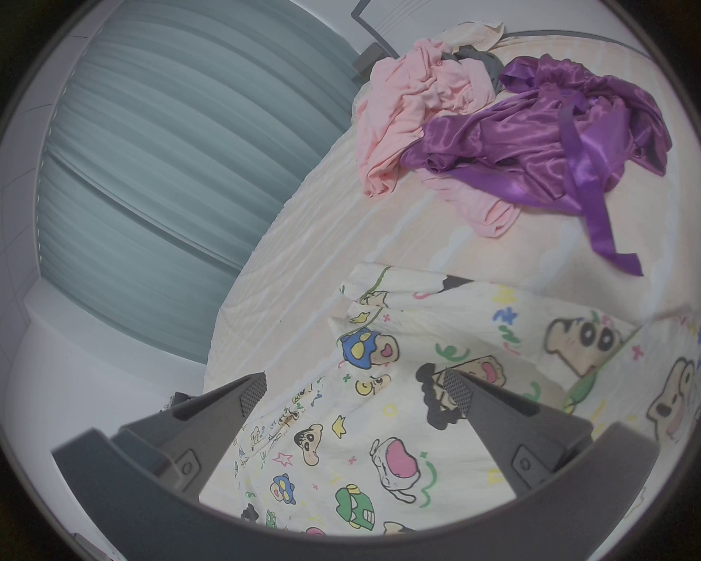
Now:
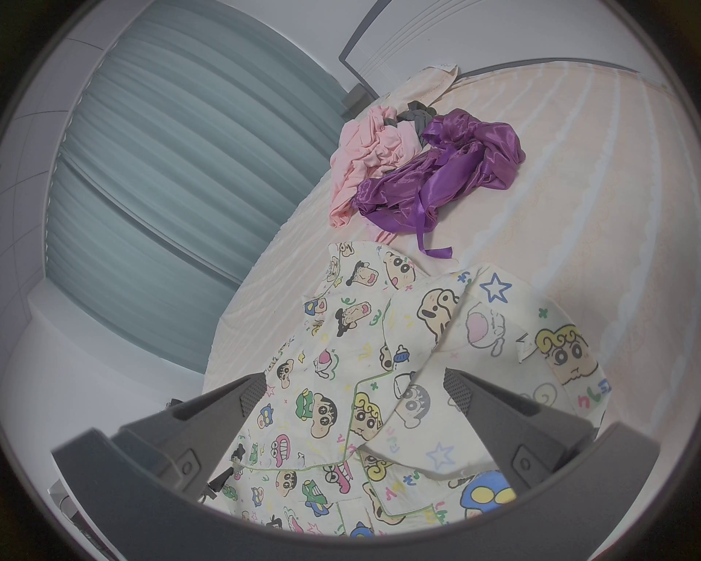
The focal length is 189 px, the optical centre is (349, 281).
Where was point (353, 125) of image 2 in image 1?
[390, 63]
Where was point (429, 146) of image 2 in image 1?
[512, 92]
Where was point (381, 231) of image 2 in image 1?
[494, 202]
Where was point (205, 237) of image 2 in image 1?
[200, 221]
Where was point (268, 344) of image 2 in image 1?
[275, 373]
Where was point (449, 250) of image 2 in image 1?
[635, 259]
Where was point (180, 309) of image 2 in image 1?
[179, 300]
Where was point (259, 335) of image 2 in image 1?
[260, 353]
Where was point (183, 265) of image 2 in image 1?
[179, 253]
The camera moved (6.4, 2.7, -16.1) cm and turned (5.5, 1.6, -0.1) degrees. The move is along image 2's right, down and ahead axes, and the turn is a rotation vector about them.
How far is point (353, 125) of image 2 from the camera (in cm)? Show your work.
In image 1: (390, 63)
Lens distortion: too large to triangulate
Depth ≈ 43.7 cm
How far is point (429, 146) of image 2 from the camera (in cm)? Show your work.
In image 1: (512, 92)
Lens distortion: too large to triangulate
Depth ≈ 35.0 cm
